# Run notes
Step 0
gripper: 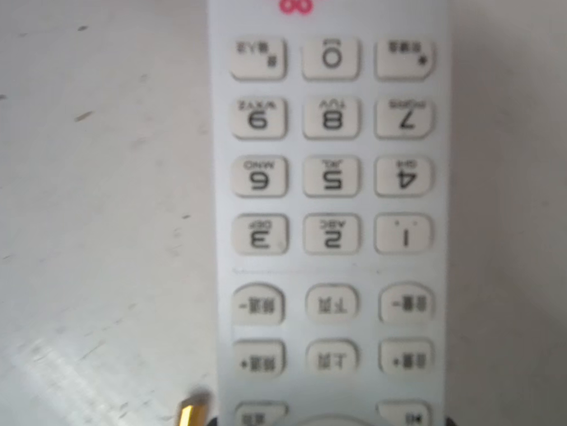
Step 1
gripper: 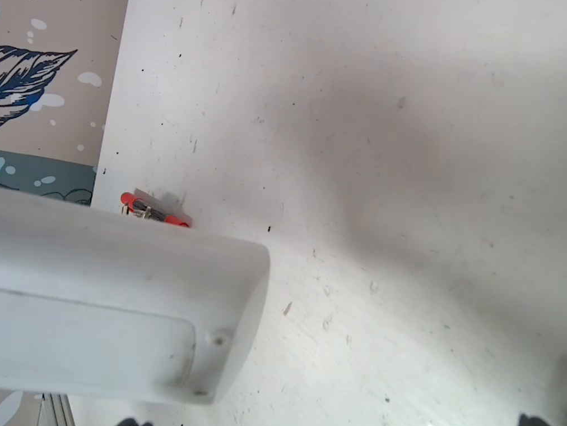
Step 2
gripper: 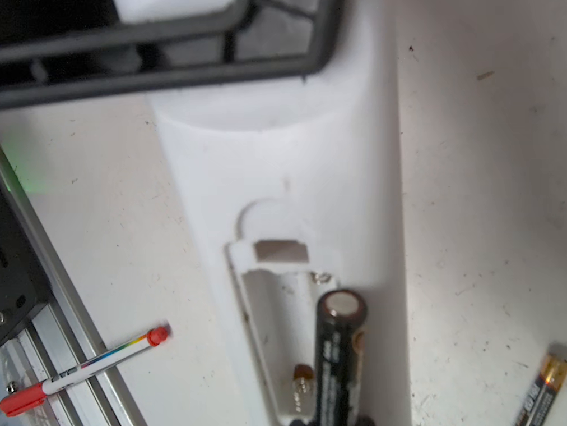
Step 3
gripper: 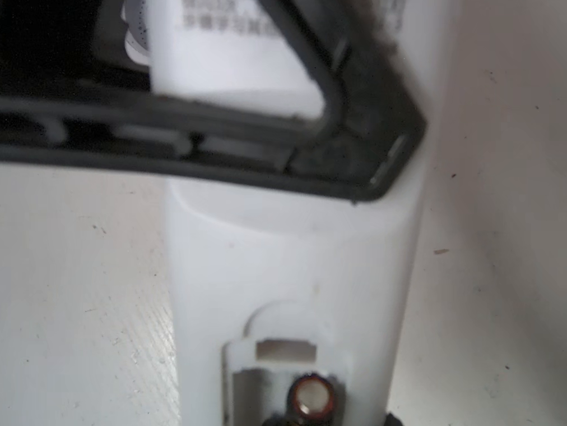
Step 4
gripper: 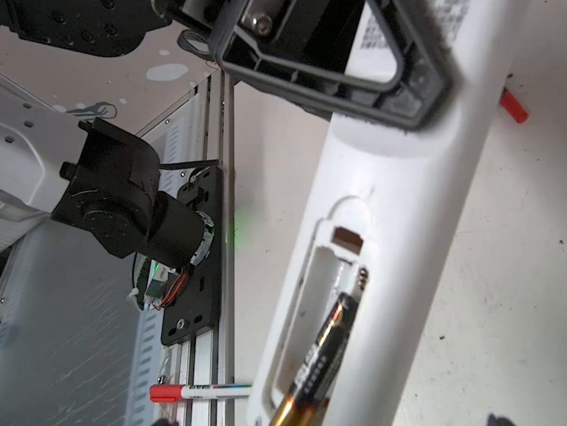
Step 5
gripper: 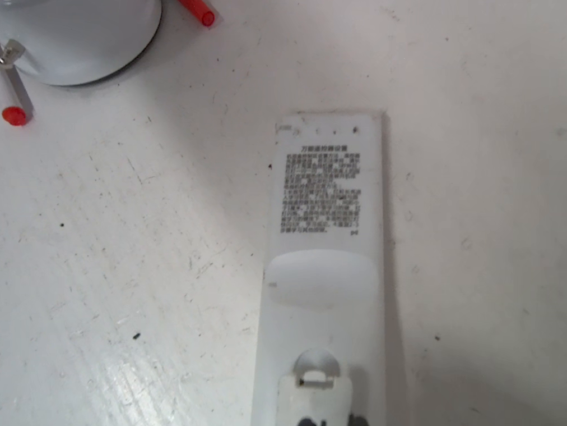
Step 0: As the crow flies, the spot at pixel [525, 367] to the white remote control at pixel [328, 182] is 14.5cm.
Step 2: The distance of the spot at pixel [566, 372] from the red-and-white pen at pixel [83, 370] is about 28.6cm.
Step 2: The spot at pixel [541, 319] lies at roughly 16.5cm from the camera.
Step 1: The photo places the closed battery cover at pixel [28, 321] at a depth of 8.6cm.
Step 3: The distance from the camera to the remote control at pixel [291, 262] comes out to 6.7cm.
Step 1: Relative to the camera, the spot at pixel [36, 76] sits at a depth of 54.0cm.
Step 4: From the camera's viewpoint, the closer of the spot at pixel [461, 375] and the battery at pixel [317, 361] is the battery at pixel [317, 361].
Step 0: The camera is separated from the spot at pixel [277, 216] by 7.5cm.
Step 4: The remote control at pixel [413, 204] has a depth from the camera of 9.6cm.
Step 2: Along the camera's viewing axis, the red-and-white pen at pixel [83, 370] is 27.1cm out.
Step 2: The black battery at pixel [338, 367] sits 7.7cm from the camera.
